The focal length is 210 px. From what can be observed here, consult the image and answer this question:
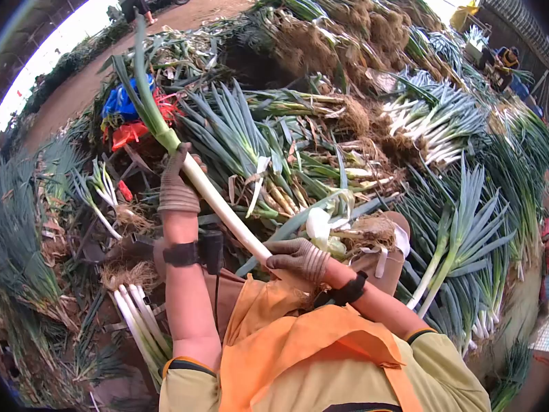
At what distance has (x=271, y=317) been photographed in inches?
15.05

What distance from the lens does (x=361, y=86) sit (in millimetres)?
1183

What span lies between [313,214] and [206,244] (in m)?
0.33

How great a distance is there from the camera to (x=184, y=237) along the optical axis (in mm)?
309

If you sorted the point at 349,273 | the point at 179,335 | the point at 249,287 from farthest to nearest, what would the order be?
the point at 249,287, the point at 349,273, the point at 179,335

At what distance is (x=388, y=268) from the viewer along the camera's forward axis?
17.86 inches

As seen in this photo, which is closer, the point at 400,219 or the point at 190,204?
the point at 190,204

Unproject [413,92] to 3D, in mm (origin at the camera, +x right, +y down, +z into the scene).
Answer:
(953, -799, 1076)

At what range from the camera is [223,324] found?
1.326 ft

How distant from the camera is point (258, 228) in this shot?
0.77 meters

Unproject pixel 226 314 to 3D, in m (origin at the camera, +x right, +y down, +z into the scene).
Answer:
(-0.109, 0.242, 0.422)

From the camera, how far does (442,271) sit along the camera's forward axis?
51.4 centimetres

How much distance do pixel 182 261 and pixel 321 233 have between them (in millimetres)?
343

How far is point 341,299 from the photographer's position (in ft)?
1.12

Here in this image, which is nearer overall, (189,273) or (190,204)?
(189,273)

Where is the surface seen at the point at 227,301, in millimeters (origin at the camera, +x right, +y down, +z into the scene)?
(-108, 220, 445)

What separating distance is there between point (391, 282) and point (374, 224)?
0.17m

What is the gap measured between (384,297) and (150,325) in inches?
31.67

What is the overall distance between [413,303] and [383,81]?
1507 mm

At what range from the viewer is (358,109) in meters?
0.94

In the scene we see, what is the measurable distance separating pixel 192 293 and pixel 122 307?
626 mm

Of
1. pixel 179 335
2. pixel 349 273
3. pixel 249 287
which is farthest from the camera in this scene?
pixel 249 287
